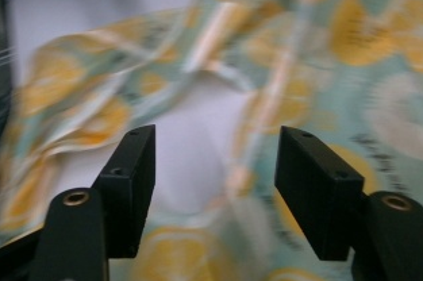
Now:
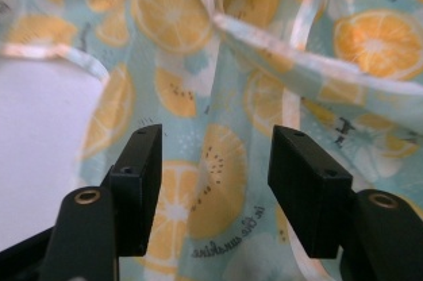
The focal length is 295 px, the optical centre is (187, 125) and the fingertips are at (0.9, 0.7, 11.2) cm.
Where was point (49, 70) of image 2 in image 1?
[198, 85]
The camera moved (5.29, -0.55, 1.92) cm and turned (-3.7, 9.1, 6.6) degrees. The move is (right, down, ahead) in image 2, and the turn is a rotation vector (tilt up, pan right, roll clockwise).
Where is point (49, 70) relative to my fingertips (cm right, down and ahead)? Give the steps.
In image 1: (198, 85)
Lens distortion: small
Corrected for the turn = (198, 85) rotated by (3.7, -9.1, -6.6) degrees = (145, 67)
Parallax in x = 145 - 49 = 96 px
Pixels from centre = 145 - 187 = -42 px
Depth = (focal length * move right - pixels from centre * move ahead) / parallax = (295 * 5.29 - (-42) * 1.92) / 96 = (1560.55 - (-80.64)) / 96 = 1641.19 / 96 = 17.1 cm
Right of the camera = (x - centre x) * depth / focal length = (49 - 187) * 17.1 / 295 = -8.0 cm
Down from the camera = (y - centre y) * depth / focal length = (70 - 125) * 17.1 / 295 = -3.2 cm
Offset = (right, down, depth) - fingertips = (-8.0, -3.2, 17.1) - (0.9, 0.7, 11.2) = (-8.9, -3.9, 5.9) cm
If I closed now, would that point be between the fingertips? no
